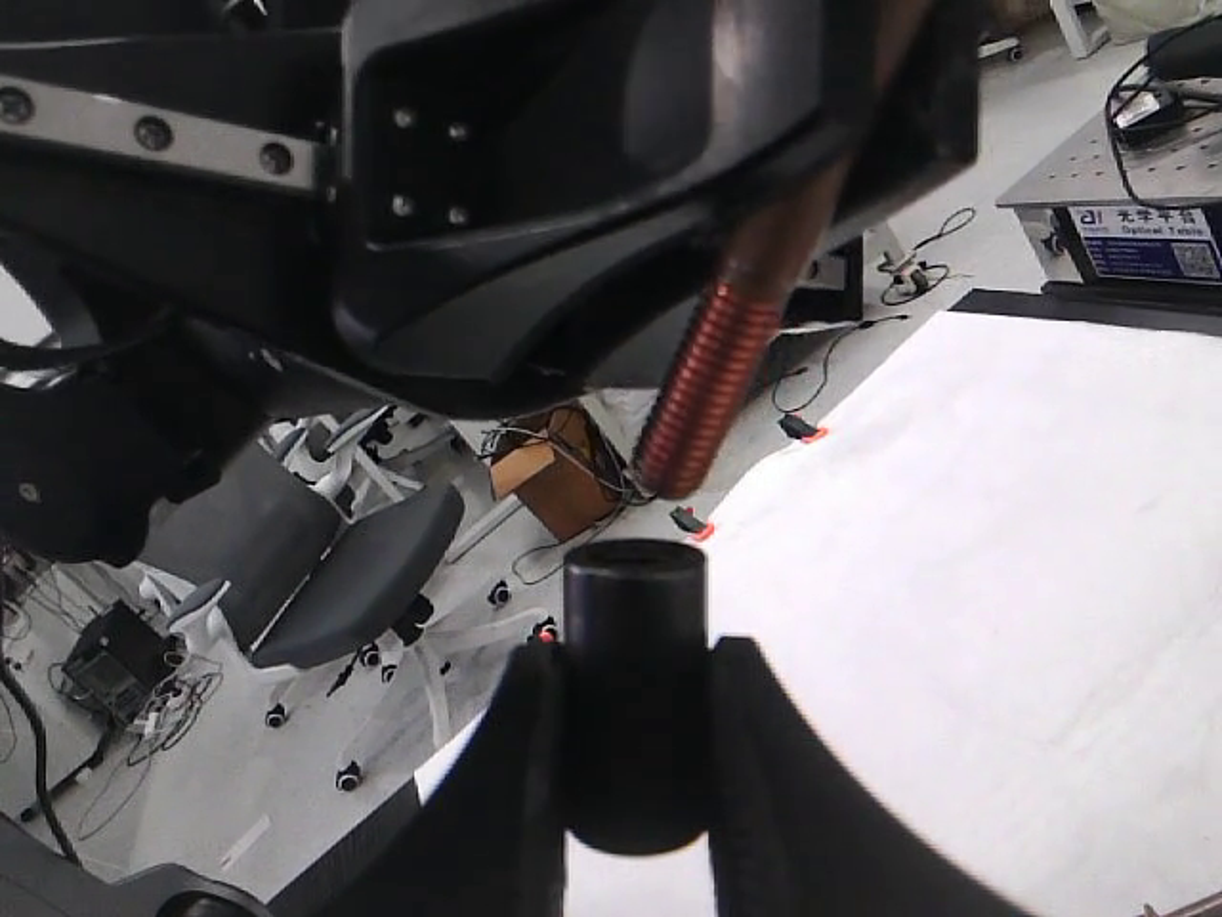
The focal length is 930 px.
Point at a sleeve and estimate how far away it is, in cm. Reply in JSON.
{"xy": [634, 734], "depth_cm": 10.1}
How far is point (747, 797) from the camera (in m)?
0.081
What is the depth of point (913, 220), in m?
2.968
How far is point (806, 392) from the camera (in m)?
2.454
